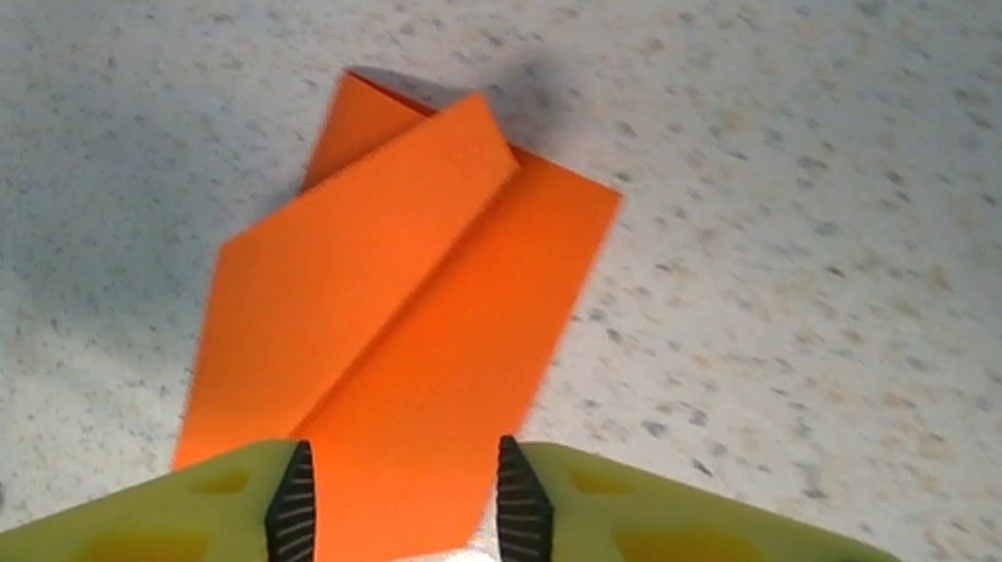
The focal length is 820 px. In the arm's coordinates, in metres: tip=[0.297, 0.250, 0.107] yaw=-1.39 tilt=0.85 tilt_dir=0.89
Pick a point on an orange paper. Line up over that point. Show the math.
Orange paper: pixel (388, 315)
Where the gripper would land: (687, 396)
Gap right in the picture ≈ -0.066 m
Gap up in the picture ≈ 0.017 m
Picture right, in the arm's axes = (cos(yaw), sin(yaw)) = (cos(-1.39), sin(-1.39)) = (0.180, -0.984)
Picture up, in the arm's axes = (-sin(yaw), cos(yaw)) = (0.984, 0.180)
Move = gap right * picture right + gap up * picture up = -0.066 * (0.180, -0.984) + 0.017 * (0.984, 0.180) = (0.005, 0.068) m
Goal = tip + move = (0.297, 0.250) + (0.005, 0.068) = (0.302, 0.318) m
Length of the move = sqrt(0.005^2 + 0.068^2) = 0.068 m
Lined up to begin with (within 0.02 m)? 0.068 >= 0.02, so no
